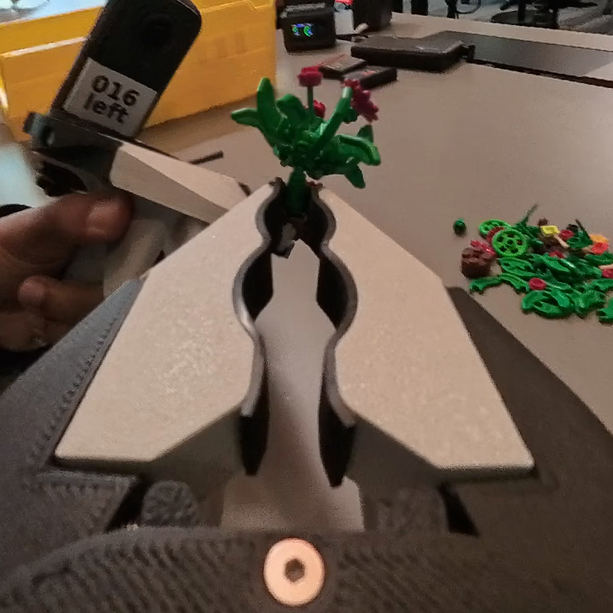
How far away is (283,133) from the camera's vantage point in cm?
12.6

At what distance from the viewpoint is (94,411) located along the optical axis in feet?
0.239

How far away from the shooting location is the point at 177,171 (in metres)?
0.159

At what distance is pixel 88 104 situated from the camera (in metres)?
0.238

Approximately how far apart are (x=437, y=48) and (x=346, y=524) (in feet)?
1.735

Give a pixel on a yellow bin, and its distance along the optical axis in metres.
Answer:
(218,52), 0.483 metres

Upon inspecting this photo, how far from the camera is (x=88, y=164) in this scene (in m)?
0.172

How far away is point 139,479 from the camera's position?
6.6 centimetres

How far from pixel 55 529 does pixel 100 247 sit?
16.6cm

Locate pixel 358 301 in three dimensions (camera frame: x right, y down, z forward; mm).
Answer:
(9, -2, 92)

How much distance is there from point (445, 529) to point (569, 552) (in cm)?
1.3

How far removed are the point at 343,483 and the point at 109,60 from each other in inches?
8.71

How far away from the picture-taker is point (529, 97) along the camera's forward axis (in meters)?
0.454

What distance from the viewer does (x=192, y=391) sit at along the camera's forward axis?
0.248 feet

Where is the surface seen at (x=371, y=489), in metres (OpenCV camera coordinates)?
(0.010, 0.027, 0.080)
